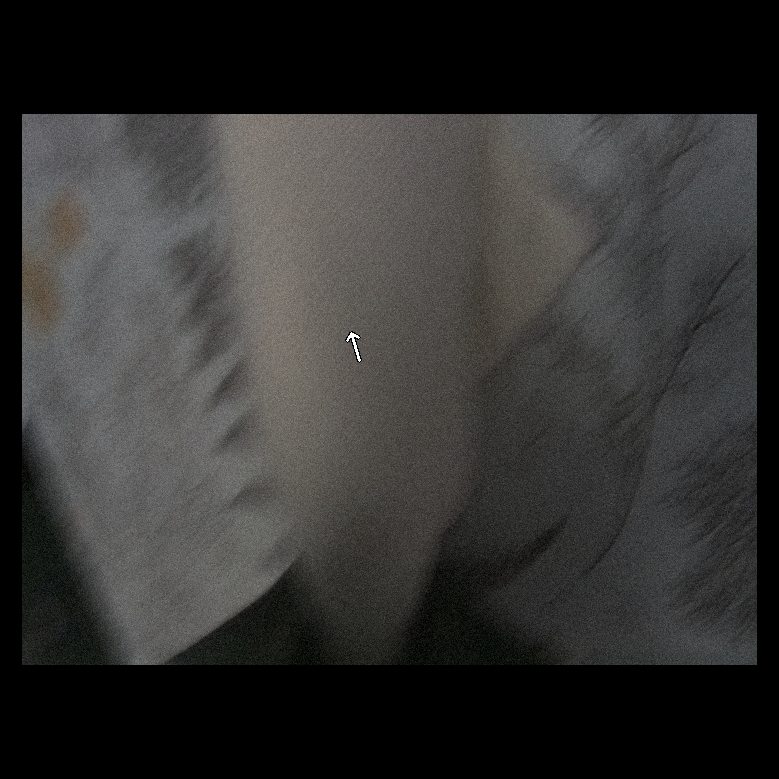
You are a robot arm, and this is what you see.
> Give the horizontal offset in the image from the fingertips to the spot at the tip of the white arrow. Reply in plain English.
Probably 0.2 centimeters left.
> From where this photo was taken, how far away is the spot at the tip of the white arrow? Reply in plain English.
Depth: 9.2 centimeters.
